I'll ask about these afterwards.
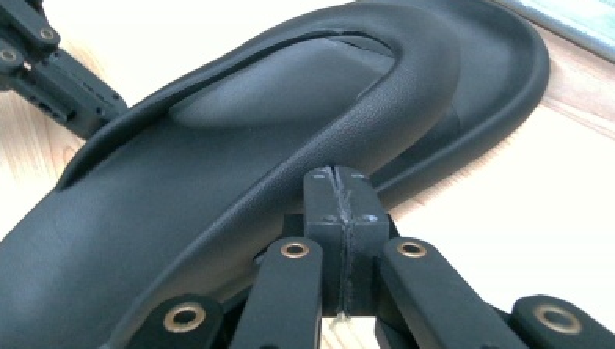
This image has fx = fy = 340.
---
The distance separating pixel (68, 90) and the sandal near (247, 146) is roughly 8.2 cm.
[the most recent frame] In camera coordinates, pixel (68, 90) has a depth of 14.7 cm.
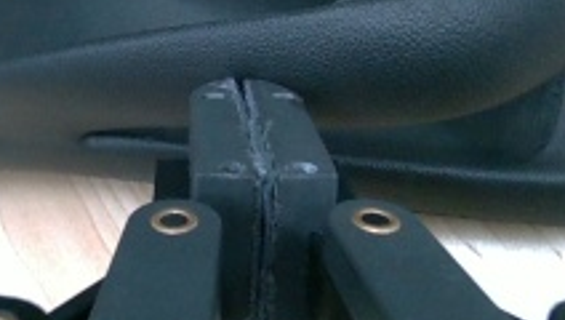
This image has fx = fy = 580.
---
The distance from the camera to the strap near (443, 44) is 9.8 cm.
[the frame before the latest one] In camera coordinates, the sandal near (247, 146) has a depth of 15.2 cm.
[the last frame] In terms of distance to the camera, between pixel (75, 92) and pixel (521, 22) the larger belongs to pixel (75, 92).
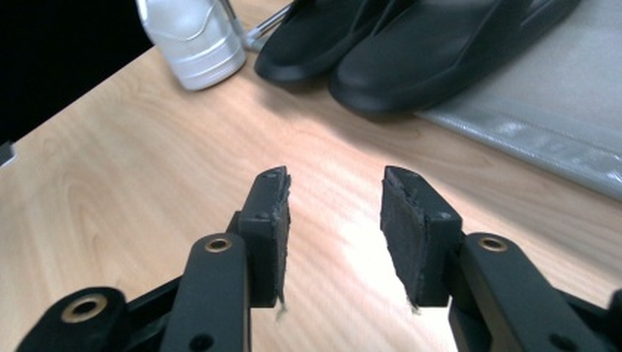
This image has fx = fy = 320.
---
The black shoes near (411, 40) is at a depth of 23.7 cm.
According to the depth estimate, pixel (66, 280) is 24.5 cm from the camera.
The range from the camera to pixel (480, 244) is 6.9 cm.
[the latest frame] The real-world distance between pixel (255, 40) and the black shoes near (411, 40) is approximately 19.9 cm.
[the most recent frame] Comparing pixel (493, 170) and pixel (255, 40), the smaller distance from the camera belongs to pixel (493, 170).
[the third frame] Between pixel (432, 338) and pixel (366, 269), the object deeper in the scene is pixel (366, 269).
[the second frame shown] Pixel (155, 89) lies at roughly 11.4 cm from the camera.
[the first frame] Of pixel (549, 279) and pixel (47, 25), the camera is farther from pixel (47, 25).
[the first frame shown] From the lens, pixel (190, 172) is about 15.0 cm away.
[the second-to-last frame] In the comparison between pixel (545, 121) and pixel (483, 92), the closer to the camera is pixel (483, 92).
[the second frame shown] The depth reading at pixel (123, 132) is 13.4 cm.
